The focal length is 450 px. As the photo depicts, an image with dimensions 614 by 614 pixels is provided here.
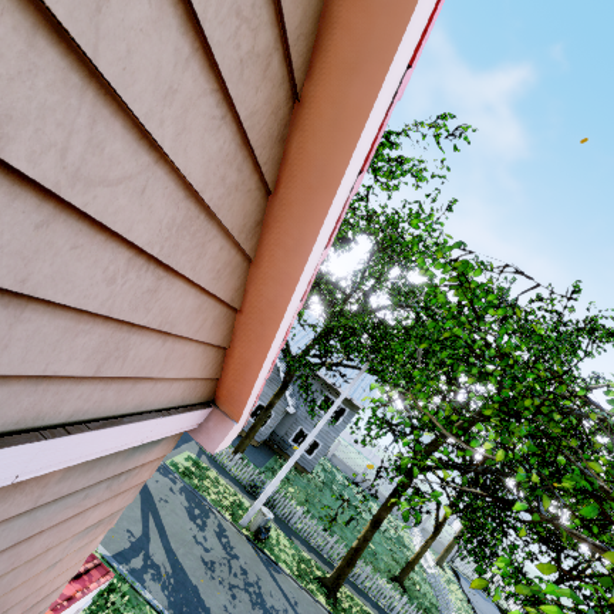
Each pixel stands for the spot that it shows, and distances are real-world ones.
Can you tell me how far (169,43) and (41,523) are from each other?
2.23 m

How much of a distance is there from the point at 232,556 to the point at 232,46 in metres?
17.2

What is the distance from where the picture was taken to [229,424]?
3471 millimetres

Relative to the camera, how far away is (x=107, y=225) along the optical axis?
3.88 feet

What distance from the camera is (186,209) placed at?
59.1 inches

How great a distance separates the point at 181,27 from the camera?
3.38 feet

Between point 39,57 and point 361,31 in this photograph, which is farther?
point 361,31

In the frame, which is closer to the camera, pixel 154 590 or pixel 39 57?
pixel 39 57

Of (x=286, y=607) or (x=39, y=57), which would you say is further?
(x=286, y=607)

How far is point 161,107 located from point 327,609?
19.7m

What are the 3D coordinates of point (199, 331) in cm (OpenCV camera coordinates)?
(-56, 13, 229)

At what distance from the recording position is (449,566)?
1541 inches

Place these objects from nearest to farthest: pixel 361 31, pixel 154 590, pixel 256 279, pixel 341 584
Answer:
pixel 361 31 → pixel 256 279 → pixel 154 590 → pixel 341 584

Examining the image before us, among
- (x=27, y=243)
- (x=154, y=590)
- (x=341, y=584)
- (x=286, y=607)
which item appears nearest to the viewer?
(x=27, y=243)

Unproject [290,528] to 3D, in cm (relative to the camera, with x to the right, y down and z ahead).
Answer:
(-85, 1061, 2111)

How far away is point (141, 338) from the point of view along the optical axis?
70.7 inches

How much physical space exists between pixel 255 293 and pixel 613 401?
457 cm

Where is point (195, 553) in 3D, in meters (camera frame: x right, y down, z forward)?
(-3.62, 7.93, 13.86)

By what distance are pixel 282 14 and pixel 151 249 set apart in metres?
0.76

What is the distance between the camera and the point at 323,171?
1800 millimetres

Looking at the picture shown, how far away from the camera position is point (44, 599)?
3.07 metres

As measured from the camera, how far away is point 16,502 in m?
1.73

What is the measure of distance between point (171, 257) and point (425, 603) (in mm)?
29596
